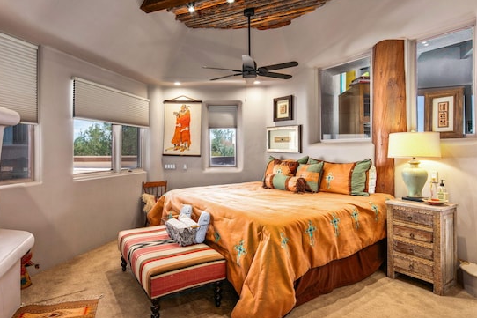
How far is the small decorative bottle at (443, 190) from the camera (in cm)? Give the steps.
Edge pixels: (441, 179), (443, 200)
Physical span ≈ 20.5 cm
Apparent span = √((443 − 441)² + (200 − 179)²) = 21 px
Focal length ≈ 270 px
Distance from the camera = focal length × physical span / apparent span = 270 × 20.5 / 21 = 263.6 cm
